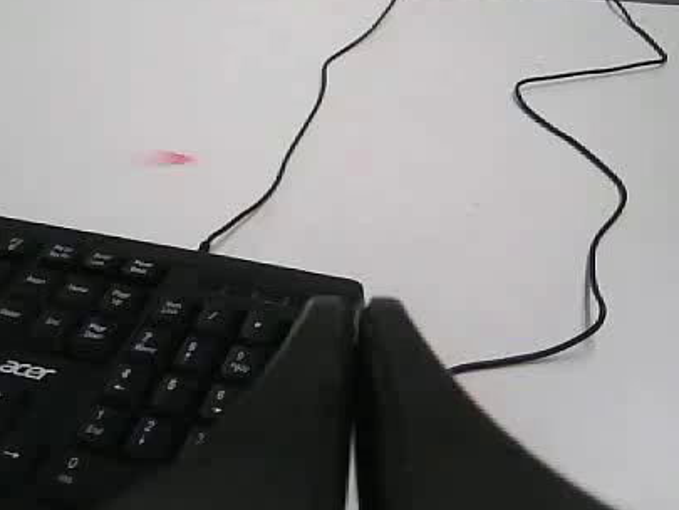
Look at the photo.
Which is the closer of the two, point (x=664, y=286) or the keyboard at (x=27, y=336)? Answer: keyboard at (x=27, y=336)
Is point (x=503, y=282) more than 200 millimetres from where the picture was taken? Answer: yes
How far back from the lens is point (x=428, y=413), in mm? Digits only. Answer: 84
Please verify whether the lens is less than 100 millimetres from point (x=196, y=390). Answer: no
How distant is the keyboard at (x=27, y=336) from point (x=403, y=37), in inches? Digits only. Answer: 14
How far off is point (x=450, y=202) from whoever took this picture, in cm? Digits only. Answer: 44
